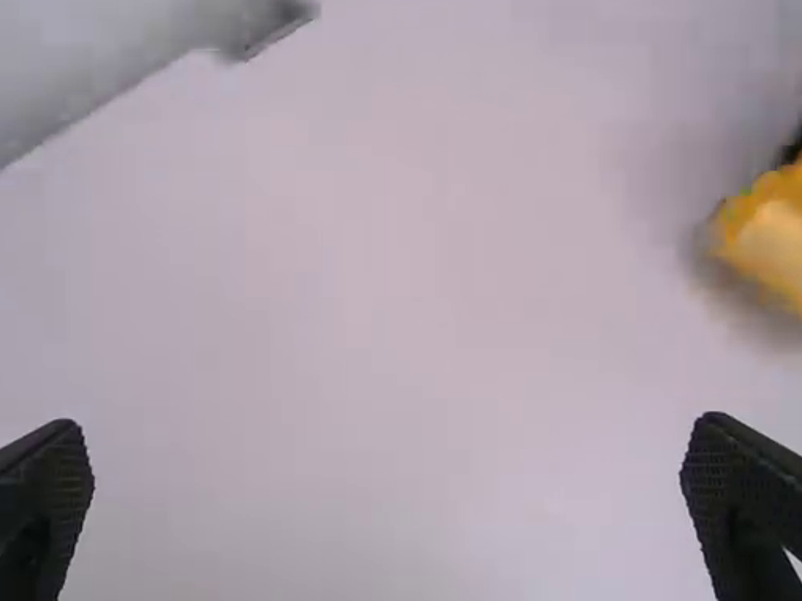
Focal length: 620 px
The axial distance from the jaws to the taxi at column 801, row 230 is 12.9 cm.
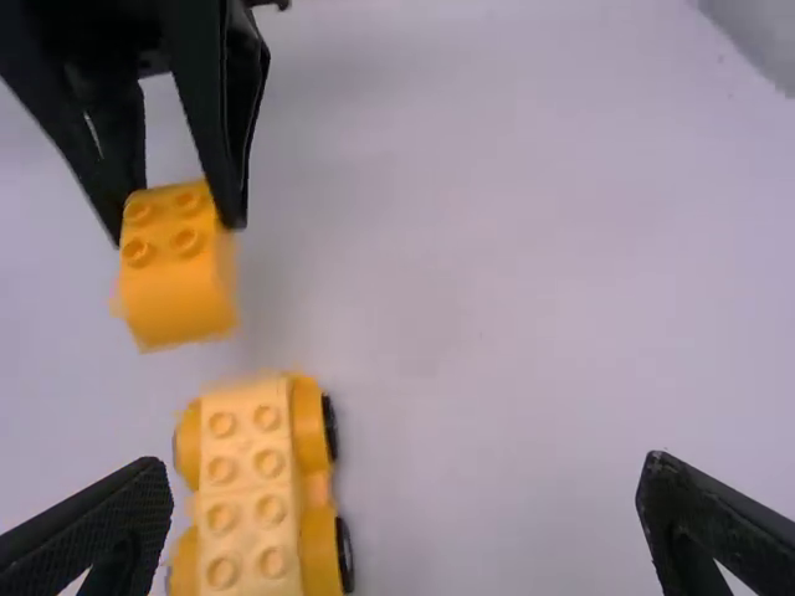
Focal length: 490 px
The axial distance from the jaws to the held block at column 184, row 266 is 7.1 cm.
